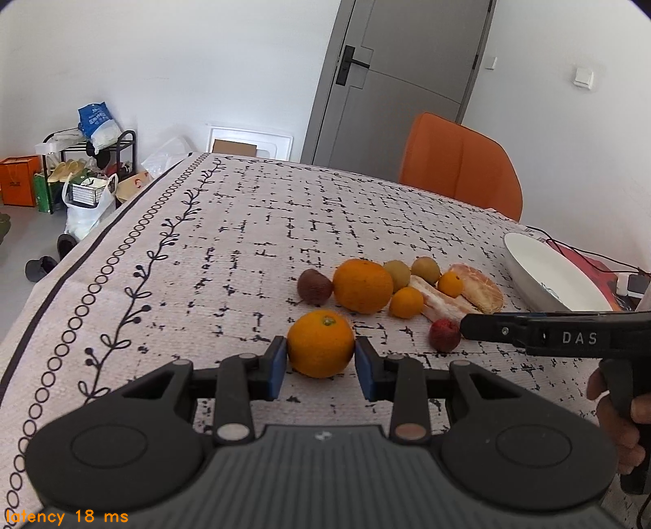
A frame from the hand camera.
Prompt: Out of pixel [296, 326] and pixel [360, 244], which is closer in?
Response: pixel [296, 326]

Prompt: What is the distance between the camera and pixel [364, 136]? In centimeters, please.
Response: 158.7

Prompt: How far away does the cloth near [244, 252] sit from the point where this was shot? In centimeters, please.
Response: 23.8

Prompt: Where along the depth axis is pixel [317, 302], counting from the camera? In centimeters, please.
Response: 21.1

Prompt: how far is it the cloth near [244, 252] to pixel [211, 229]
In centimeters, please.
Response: 5.0

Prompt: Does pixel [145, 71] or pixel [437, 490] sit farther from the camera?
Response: pixel [145, 71]

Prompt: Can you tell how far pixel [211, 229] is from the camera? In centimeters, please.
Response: 26.0

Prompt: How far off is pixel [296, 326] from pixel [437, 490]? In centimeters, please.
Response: 11.8

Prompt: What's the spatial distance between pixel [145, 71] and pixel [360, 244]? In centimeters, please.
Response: 174.3

